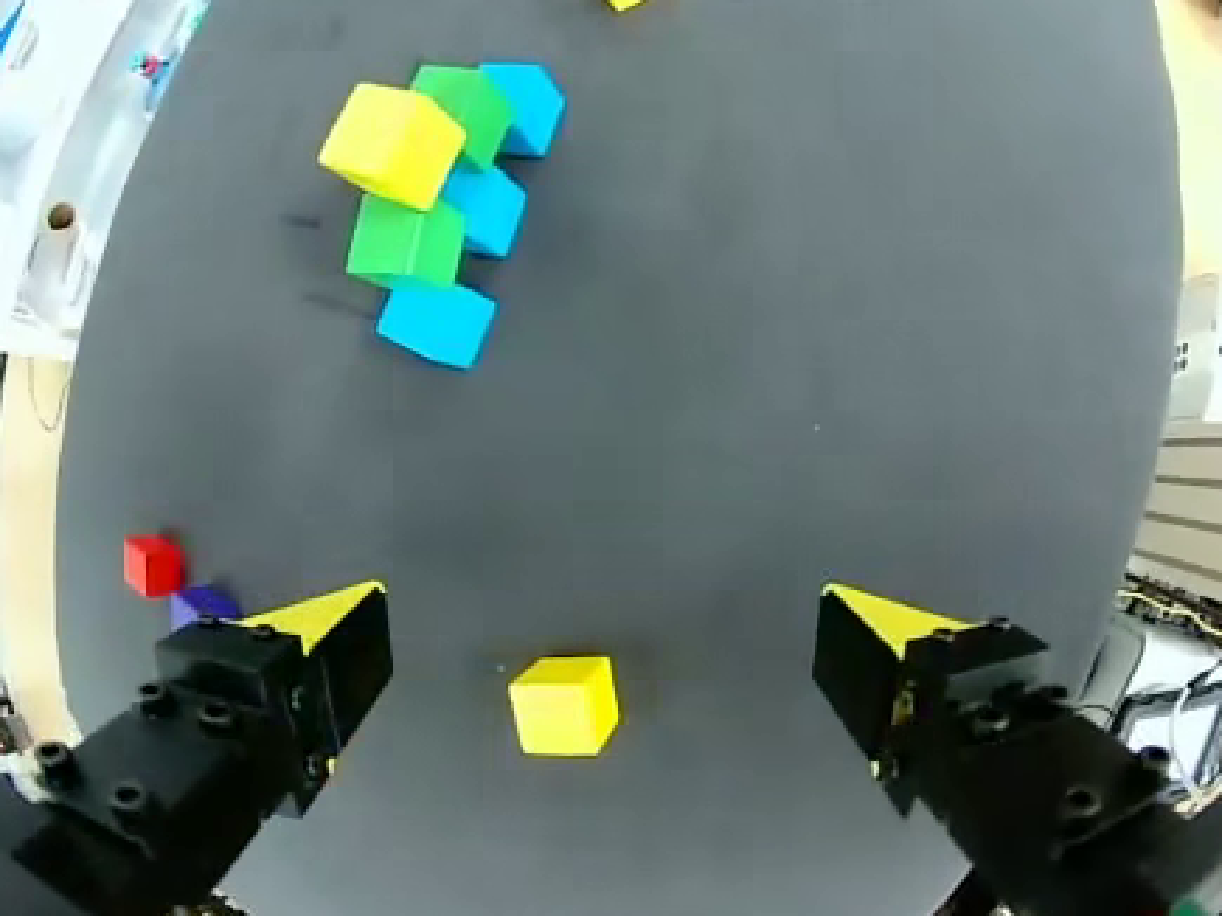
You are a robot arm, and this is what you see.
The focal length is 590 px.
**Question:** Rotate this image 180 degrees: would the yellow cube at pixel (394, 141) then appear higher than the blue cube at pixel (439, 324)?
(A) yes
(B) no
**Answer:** B

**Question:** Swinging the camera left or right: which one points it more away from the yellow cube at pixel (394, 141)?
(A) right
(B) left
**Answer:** A

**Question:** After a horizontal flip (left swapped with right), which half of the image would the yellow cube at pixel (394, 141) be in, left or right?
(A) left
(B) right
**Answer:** B

